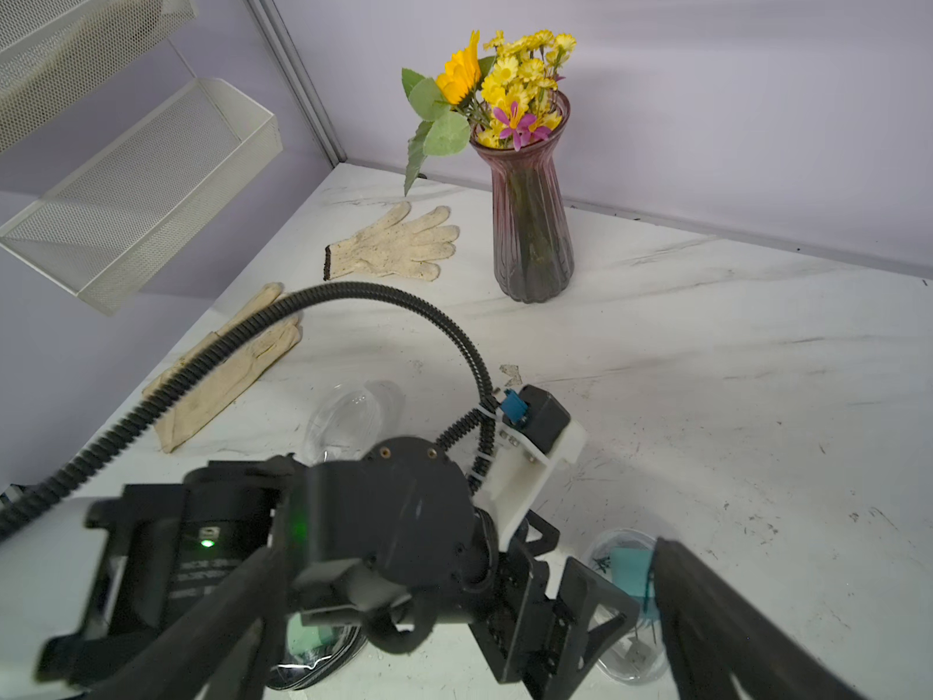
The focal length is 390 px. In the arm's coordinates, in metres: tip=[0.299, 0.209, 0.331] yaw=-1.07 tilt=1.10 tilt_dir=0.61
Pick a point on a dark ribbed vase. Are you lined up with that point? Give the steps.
Dark ribbed vase: pixel (535, 263)
Where the gripper would land if lowered straight down: (522, 611)
Error right in the picture ~ 0.033 m
Error up in the picture ~ 0.333 m
Picture right, in the arm's axes = (cos(yaw), sin(yaw)) = (cos(-1.07), sin(-1.07)) = (0.480, -0.877)
Picture up, in the arm's axes = (-sin(yaw), cos(yaw)) = (0.877, 0.480)
Move = error right * picture right + error up * picture up = 0.033 * (0.480, -0.877) + 0.333 * (0.877, 0.480) = (0.308, 0.131) m
New position = tip + move = (0.299, 0.209) + (0.308, 0.131) = (0.607, 0.340) m
Length of the move = sqrt(0.308**2 + 0.131**2) = 0.335 m
Lined up (within 0.02 m)? 0.335 >= 0.02, so no
